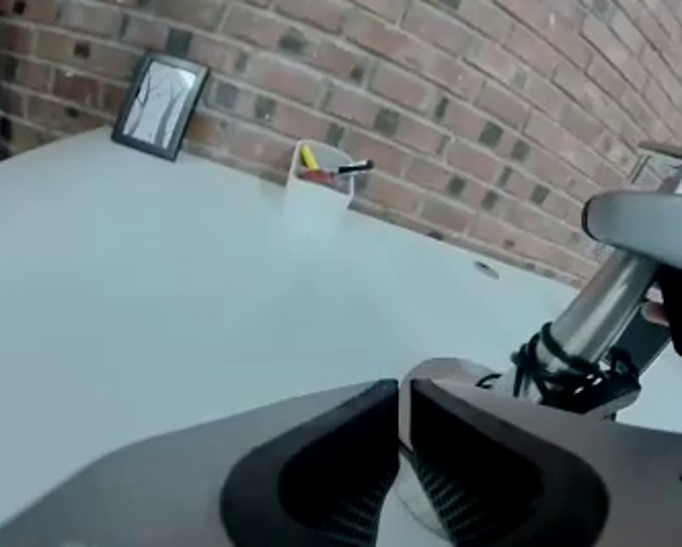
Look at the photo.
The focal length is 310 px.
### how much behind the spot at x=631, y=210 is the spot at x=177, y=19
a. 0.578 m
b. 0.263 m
b. 0.263 m

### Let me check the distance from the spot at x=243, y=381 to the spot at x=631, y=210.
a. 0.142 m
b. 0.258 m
b. 0.258 m

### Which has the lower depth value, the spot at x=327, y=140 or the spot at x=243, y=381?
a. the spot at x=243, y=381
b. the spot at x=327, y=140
a. the spot at x=243, y=381

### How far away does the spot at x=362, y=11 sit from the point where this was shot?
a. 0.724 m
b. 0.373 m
b. 0.373 m

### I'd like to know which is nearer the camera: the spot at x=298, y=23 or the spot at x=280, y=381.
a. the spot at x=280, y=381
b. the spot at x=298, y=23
a. the spot at x=280, y=381

